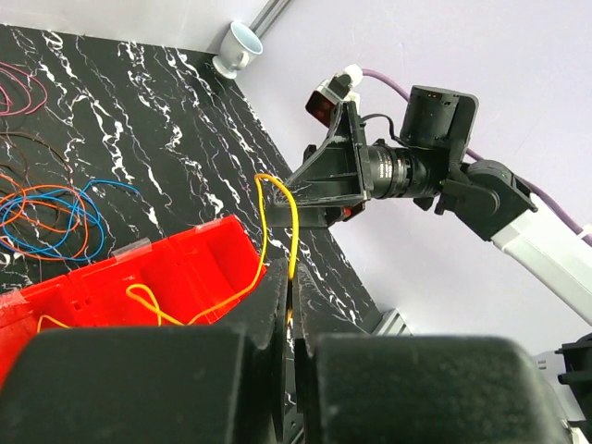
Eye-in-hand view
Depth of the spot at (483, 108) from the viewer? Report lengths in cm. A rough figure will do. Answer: Estimated at 66 cm.
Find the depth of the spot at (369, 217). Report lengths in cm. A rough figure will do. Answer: Its depth is about 83 cm.
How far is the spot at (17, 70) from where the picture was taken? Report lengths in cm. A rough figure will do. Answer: Close to 50 cm.
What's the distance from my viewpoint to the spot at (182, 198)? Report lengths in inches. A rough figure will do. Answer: Roughly 23 in from the viewpoint.
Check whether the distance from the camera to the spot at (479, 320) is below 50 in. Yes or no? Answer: yes
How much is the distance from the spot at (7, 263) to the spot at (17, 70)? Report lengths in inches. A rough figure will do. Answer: Just about 11 in.
